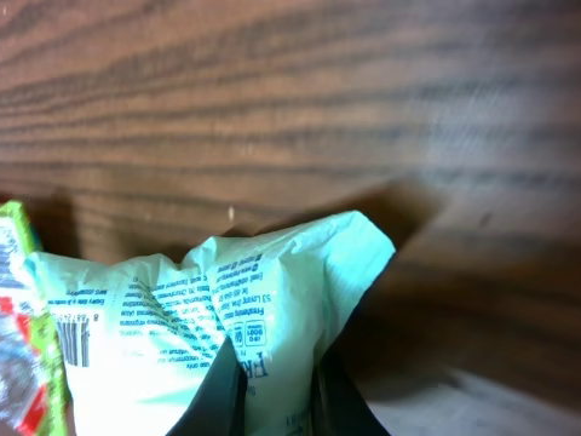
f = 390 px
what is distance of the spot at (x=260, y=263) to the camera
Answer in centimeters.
~8.5 cm
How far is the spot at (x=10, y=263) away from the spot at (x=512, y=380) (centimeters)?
~17.5 cm
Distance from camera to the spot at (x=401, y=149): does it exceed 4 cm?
yes
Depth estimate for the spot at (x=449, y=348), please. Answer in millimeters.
~90 mm
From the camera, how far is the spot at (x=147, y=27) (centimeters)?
~10.9 cm
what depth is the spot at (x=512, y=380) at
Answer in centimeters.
~8.4 cm
